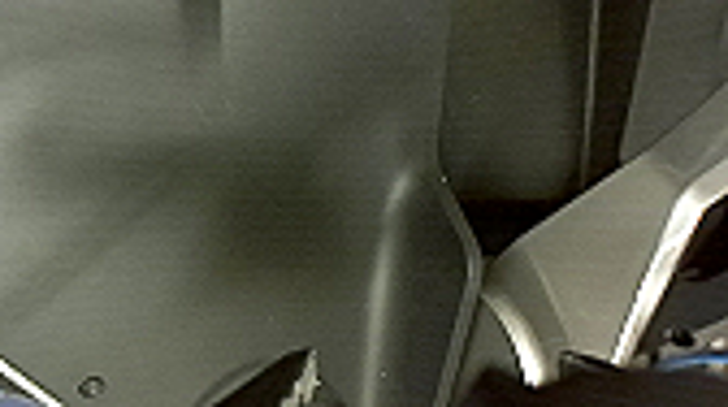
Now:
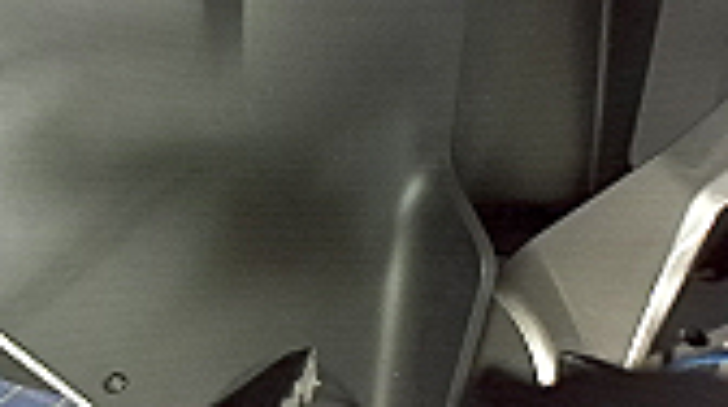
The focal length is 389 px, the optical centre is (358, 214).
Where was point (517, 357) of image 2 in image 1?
[505, 358]
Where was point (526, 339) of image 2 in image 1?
[513, 340]
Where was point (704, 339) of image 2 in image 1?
[690, 339]
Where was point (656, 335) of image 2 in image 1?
[643, 335]
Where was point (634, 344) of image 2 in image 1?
[621, 344]
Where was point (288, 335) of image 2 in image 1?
[273, 338]
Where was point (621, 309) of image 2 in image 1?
[609, 308]
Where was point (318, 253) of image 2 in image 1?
[303, 254]
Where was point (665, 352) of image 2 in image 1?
[651, 353]
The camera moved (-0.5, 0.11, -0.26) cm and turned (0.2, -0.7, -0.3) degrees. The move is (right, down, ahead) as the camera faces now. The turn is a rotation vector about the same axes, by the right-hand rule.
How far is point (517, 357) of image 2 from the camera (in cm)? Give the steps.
Same point in image 1: (505, 358)
Lens distortion: small
With the camera's turn undone = (505, 358) rotated by (-0.2, 0.7, 0.3) degrees = (510, 361)
Disparity in x = 510 - 517 = -7 px, too small to triangulate
Depth ≈ 20.5 cm
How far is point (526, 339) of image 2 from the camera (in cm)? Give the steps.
Same point in image 1: (513, 340)
Lens distortion: small
With the camera's turn undone = (513, 340) rotated by (-0.2, 0.7, 0.3) degrees = (518, 343)
Disparity in x = 518 - 526 = -8 px, too small to triangulate
Depth ≈ 19.9 cm
